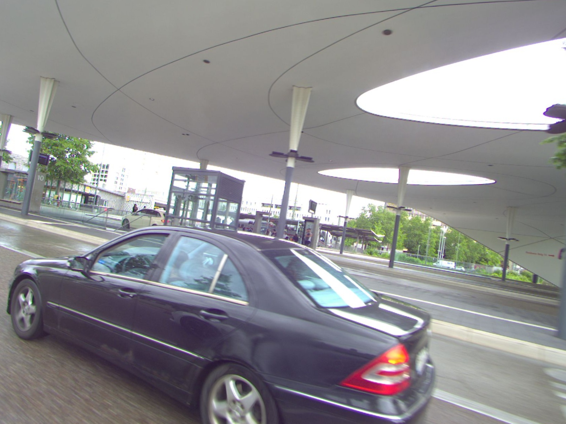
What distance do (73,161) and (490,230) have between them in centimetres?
5127

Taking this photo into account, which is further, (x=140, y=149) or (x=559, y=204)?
(x=140, y=149)

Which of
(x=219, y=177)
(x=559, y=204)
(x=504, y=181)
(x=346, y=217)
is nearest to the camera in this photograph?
(x=219, y=177)

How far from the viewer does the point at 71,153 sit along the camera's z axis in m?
43.0

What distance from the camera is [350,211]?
36.3m

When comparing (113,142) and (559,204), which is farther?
(113,142)

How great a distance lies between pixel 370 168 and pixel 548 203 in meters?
14.2

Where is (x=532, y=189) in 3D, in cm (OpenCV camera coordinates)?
(1739, -150, 2535)

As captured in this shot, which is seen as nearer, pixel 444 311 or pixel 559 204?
pixel 444 311

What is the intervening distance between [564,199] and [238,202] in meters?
24.9

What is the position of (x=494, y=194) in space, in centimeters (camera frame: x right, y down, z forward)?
(1684, -133, 2890)

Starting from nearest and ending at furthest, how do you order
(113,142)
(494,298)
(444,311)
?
(444,311)
(494,298)
(113,142)

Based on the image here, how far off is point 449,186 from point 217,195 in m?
23.0

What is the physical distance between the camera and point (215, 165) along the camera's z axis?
3442cm

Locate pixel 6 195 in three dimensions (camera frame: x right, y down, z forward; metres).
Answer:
(-20.03, -1.15, 24.28)

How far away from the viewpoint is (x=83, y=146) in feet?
146

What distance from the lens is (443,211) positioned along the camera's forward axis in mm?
40764

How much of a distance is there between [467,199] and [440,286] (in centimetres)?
1781

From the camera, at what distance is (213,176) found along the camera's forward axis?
14.2 m

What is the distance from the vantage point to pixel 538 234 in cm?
3962

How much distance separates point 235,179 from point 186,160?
69.5 ft

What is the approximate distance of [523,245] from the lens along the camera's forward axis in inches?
1582

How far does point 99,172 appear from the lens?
45323 mm
